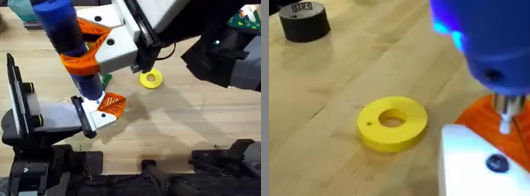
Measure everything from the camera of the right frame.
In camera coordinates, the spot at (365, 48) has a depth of 59.2 centimeters.
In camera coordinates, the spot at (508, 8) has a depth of 7.6 centimeters.
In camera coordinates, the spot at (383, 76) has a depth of 51.5 centimeters.
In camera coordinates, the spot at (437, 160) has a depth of 37.0 centimeters.
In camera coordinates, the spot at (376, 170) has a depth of 36.7 centimeters.
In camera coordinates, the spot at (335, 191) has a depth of 34.9 centimeters.
